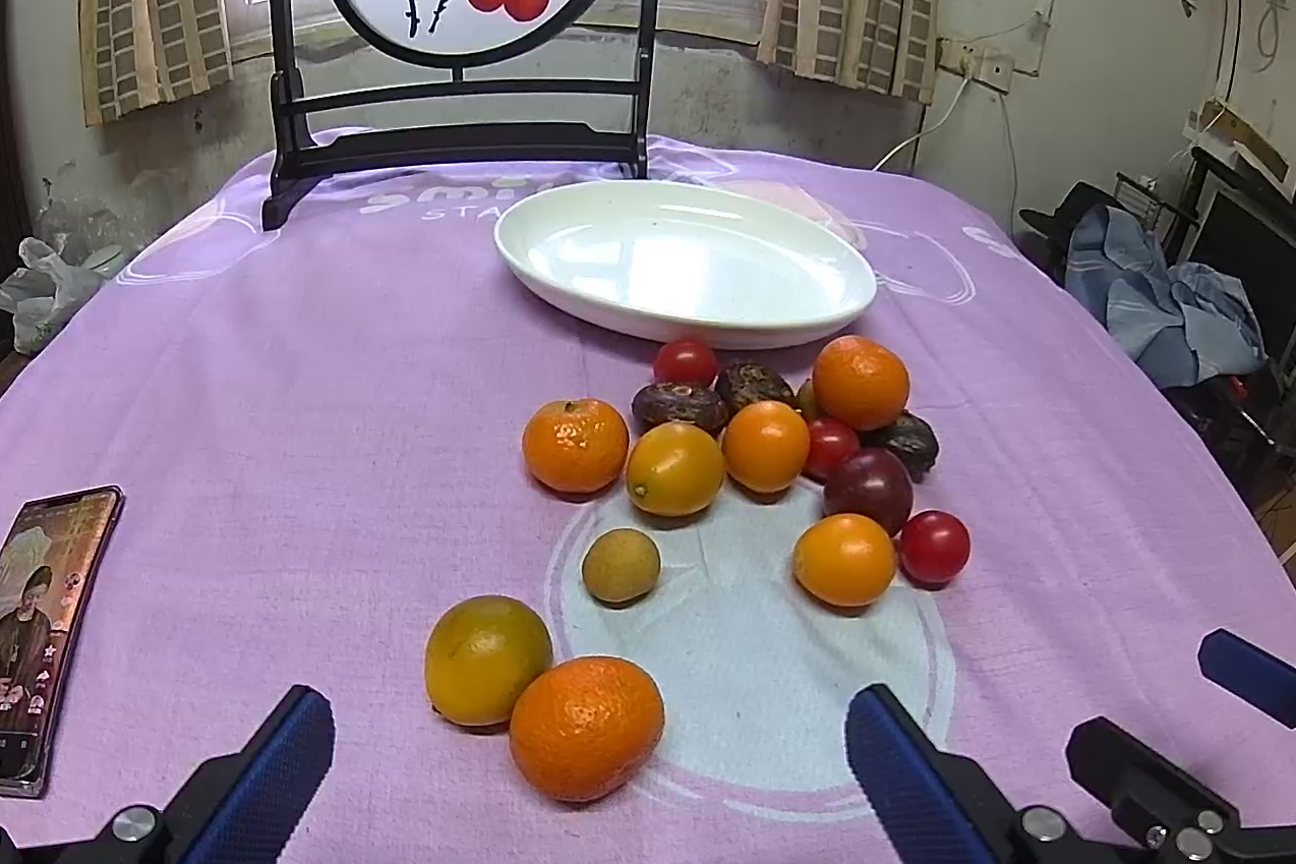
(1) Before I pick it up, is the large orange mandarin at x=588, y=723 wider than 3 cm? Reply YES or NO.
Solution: YES
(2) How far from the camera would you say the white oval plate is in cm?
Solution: 41.5
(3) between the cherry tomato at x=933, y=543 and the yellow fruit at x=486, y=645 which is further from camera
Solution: cherry tomato
